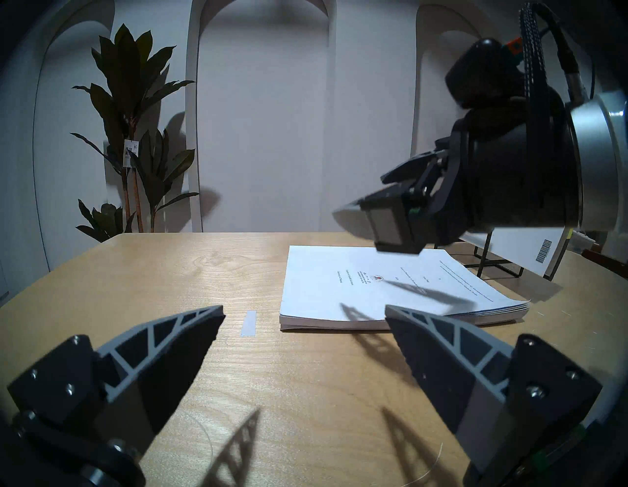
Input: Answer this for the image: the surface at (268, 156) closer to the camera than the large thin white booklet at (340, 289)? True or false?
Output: False.
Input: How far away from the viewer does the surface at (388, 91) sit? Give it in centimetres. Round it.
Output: 127
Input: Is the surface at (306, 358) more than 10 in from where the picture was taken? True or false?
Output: False.
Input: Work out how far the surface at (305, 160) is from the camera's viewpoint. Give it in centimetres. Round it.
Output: 149
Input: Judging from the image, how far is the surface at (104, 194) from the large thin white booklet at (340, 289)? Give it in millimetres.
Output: 1730
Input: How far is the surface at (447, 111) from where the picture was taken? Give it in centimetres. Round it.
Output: 154
